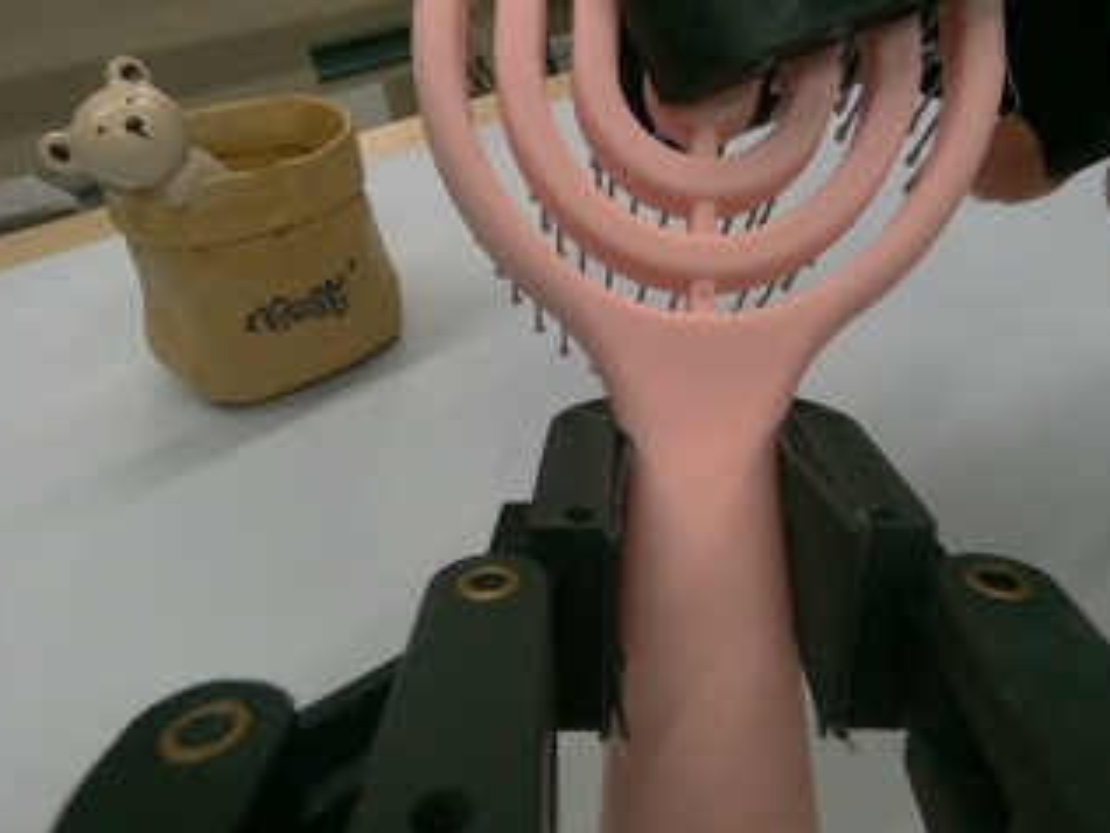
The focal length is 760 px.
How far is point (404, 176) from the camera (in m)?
0.394
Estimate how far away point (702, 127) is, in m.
0.084
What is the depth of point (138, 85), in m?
0.197
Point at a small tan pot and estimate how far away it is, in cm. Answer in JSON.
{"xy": [264, 260], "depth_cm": 22.6}
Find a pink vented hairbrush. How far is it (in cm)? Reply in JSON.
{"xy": [702, 439], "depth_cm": 8.3}
